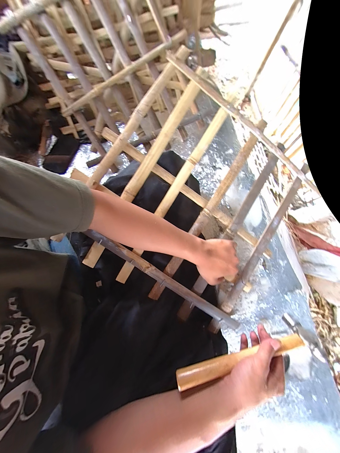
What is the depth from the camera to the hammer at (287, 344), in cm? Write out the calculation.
Edge pixels: (175, 373), (320, 343)
Actual size parallel to the image plane: about 26.7 cm
Size in pixels = sqrt((320 - 175)^2 + (373 - 343)^2) = 148 px
Focal length: about 150 px
Depth = focal length * actual size / size in pixels = 150 * 26.7 / 148 = 27.1 cm
